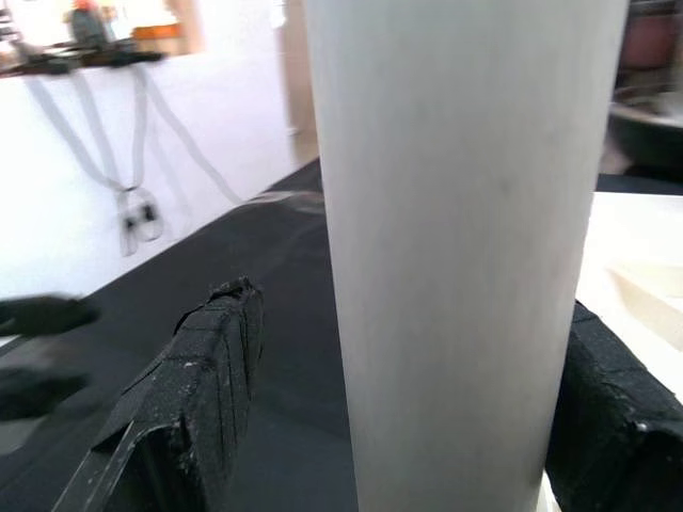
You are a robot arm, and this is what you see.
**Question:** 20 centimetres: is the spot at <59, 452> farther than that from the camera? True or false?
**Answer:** True

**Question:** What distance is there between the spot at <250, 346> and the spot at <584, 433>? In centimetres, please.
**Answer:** 6.3 centimetres

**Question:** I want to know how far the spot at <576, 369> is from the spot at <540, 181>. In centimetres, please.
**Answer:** 3.5 centimetres

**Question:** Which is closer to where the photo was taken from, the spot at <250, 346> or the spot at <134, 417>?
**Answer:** The spot at <134, 417>

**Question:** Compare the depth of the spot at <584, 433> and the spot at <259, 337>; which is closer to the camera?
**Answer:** The spot at <584, 433>

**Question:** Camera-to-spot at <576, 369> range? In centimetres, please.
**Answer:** 6.9 centimetres

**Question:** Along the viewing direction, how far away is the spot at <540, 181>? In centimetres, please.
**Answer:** 5.1 centimetres

